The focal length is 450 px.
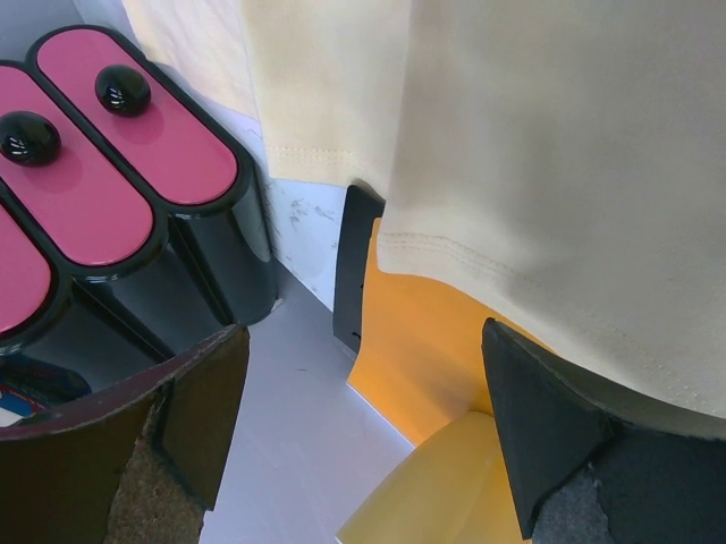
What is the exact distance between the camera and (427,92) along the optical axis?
134mm

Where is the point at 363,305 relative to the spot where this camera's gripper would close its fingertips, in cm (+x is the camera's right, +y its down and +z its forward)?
(-0.2, 0.0, 11.0)

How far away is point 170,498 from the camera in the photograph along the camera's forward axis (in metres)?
0.09

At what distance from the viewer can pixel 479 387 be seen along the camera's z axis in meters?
0.24

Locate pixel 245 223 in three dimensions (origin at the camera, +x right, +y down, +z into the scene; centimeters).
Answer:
(-8.1, -3.3, 29.0)

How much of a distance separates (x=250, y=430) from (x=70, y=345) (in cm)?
17.6

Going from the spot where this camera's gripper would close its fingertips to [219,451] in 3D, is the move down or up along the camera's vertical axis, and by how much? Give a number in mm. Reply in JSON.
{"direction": "down", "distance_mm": 29}

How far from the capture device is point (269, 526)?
1.132ft

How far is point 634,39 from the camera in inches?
3.33

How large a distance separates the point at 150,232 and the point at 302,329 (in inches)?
7.94

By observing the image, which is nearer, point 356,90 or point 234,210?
point 356,90

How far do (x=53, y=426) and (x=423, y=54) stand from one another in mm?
121

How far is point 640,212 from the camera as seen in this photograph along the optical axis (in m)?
0.11

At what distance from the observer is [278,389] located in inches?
15.61

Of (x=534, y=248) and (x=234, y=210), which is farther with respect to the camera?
(x=234, y=210)

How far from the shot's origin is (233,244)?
296 millimetres

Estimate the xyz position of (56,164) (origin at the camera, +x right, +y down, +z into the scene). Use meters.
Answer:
(-0.183, -0.064, 0.256)

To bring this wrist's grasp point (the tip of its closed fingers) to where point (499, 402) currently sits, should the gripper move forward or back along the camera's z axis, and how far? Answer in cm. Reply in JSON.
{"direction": "back", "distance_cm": 2.0}

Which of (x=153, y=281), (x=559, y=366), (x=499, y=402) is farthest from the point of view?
(x=153, y=281)

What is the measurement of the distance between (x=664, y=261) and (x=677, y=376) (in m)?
0.04

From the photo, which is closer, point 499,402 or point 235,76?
point 499,402

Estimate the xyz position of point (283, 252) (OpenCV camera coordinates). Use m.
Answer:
(-0.070, -0.018, 0.363)

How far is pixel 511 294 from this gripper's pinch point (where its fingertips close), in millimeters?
53

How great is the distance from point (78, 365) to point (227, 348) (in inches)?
7.69

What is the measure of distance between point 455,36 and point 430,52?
11 mm

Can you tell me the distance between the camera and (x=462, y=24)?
0.11 metres

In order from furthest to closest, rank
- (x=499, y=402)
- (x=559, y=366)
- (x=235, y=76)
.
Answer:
(x=235, y=76), (x=499, y=402), (x=559, y=366)
